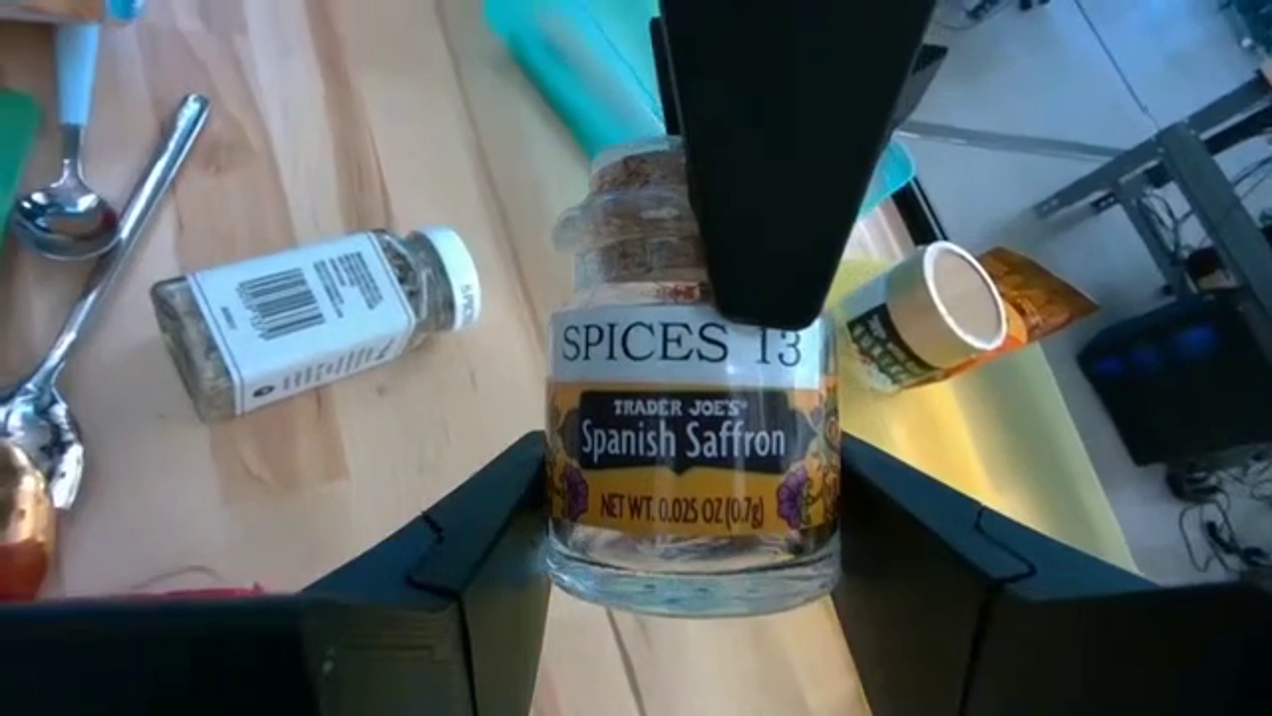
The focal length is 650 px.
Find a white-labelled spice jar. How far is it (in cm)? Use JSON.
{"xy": [318, 317], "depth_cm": 24.0}
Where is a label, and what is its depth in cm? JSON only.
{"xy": [561, 496], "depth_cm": 8.4}
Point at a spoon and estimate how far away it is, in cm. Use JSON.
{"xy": [90, 299], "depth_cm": 24.1}
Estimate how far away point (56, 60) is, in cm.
26.9
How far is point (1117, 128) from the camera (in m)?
2.902
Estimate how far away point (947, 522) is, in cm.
7.4
